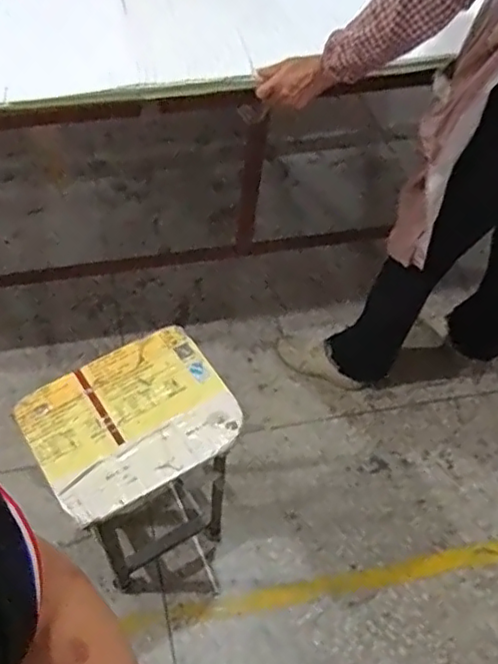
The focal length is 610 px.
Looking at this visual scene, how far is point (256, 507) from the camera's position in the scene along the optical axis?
1444 mm

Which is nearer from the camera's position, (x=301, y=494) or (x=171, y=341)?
(x=171, y=341)

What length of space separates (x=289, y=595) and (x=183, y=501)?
0.319 m

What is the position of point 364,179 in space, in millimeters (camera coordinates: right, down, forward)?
(392, -521, 2248)

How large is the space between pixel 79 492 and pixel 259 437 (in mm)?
761

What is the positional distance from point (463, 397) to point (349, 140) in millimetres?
1027

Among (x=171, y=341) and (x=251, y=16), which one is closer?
(x=171, y=341)

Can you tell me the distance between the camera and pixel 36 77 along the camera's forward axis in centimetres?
137.6

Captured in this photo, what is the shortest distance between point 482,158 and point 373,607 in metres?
0.920

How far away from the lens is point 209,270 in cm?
178.8

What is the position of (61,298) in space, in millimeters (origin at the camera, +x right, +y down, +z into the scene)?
(-553, -97, 1777)

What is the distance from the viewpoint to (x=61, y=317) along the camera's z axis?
1785mm

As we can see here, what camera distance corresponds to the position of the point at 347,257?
1847 mm

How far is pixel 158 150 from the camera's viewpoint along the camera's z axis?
2.084 m

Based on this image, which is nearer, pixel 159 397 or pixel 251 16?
pixel 159 397

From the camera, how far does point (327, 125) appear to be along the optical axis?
2.223 metres

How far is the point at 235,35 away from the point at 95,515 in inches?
41.17

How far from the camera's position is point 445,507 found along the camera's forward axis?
148.2 cm

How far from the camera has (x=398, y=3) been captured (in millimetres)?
926

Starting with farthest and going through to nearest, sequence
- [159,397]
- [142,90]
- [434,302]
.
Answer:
[434,302], [142,90], [159,397]

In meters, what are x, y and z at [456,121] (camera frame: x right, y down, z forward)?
(0.321, -0.326, 1.041)

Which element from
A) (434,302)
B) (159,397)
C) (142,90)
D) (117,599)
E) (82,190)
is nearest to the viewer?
(159,397)

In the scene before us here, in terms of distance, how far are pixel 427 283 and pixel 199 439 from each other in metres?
0.700
